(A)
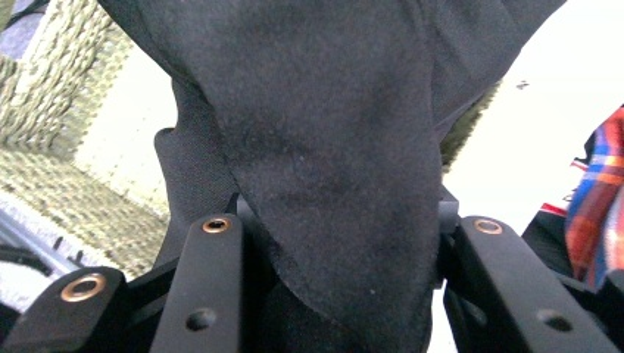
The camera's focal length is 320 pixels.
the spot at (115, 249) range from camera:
25.0 centimeters.
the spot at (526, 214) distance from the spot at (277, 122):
33.0 centimeters.
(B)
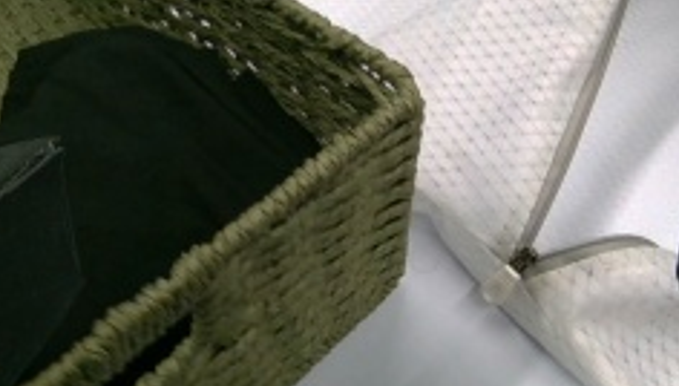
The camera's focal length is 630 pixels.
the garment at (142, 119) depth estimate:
22.1 centimeters.
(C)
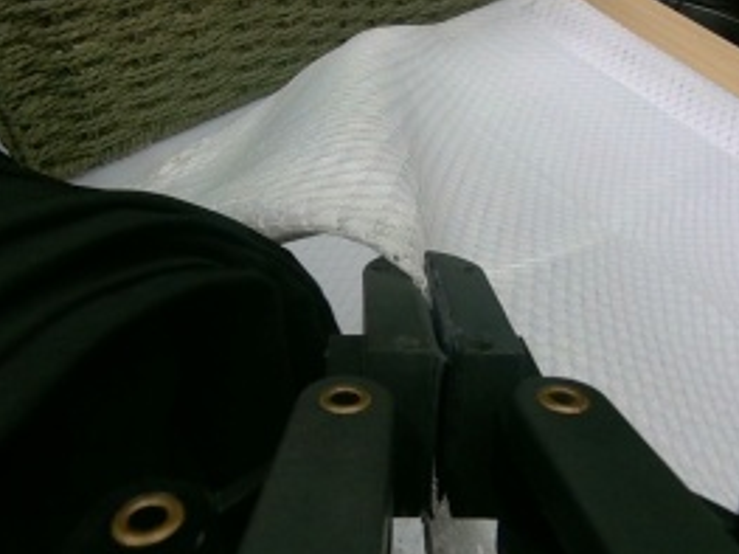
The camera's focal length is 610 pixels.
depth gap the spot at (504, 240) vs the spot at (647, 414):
4.9 centimeters.
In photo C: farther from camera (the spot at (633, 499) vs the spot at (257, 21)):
The spot at (257, 21).
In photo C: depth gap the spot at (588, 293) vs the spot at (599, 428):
21.0 centimeters.
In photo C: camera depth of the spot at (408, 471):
8.3 centimeters.
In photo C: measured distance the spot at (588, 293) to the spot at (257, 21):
21.3 centimeters.
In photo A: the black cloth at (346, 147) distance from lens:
6.8 centimeters.
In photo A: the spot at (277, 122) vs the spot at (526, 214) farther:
The spot at (526, 214).
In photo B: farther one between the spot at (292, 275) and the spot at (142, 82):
The spot at (142, 82).
